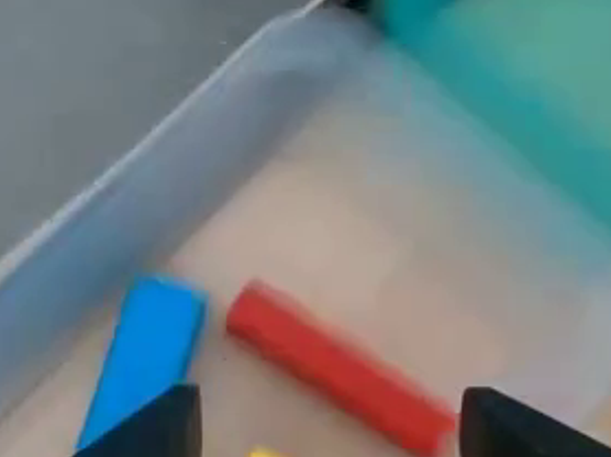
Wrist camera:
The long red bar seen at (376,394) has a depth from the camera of 23 centimetres.
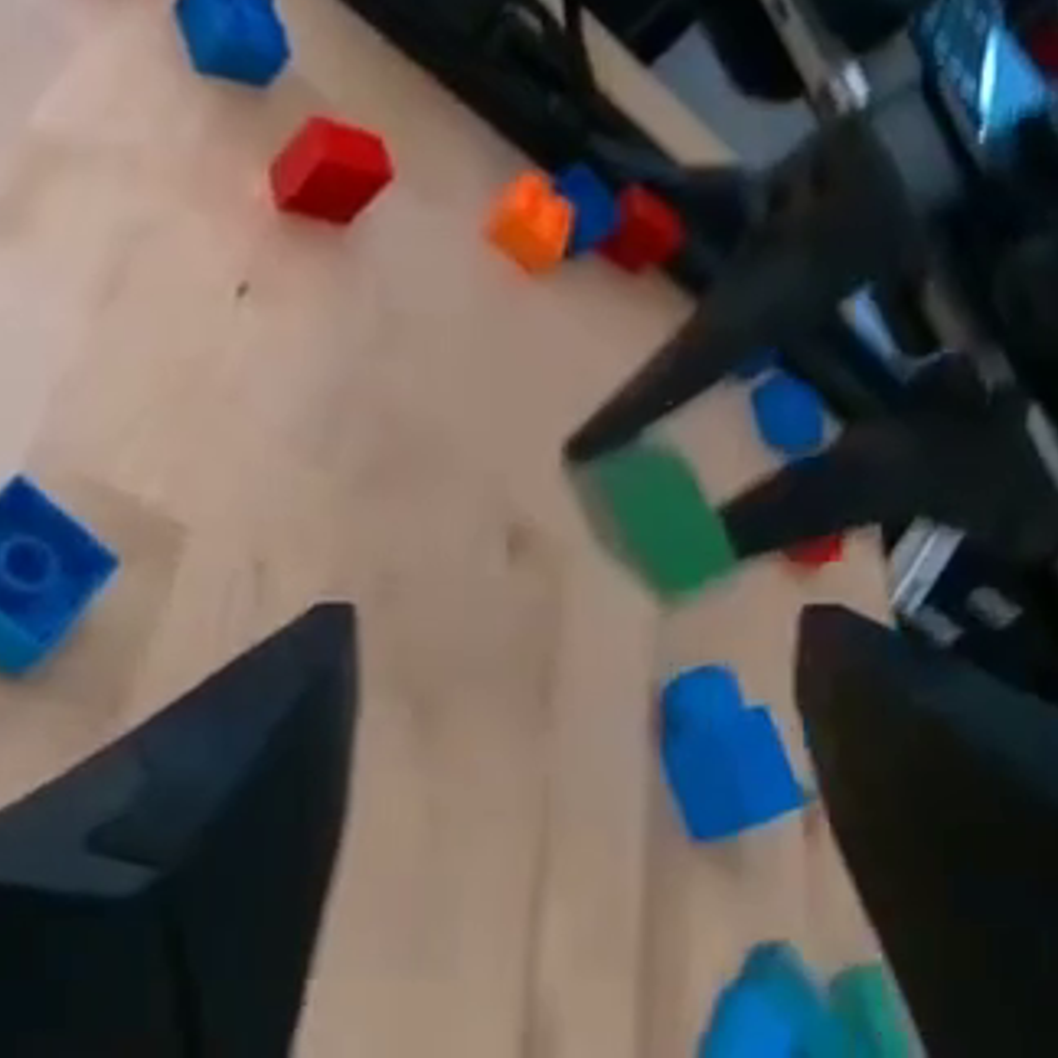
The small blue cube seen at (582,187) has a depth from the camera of 50 centimetres.
